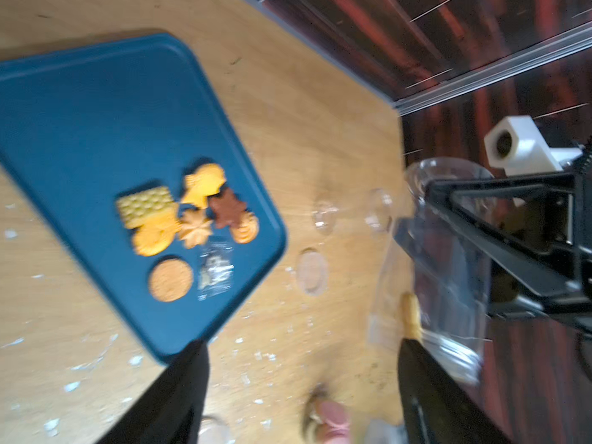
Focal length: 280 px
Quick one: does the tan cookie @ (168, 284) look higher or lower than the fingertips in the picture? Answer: In the picture, the tan cookie @ (168, 284) appears higher than the fingertips.
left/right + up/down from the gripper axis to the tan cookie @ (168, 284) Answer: You'd move 139 mm left and 131 mm down.
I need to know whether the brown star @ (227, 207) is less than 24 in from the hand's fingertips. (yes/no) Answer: yes
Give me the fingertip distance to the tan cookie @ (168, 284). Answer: Estimated at 255 mm.
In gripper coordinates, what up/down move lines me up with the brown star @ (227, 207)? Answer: Move 89 mm down.
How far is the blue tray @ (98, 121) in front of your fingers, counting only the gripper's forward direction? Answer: Something like 224 mm.
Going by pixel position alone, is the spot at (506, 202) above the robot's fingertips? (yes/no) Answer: Yes.
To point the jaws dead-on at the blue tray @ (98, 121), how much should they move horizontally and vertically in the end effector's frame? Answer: The gripper should go 201 mm left and 20 mm up.
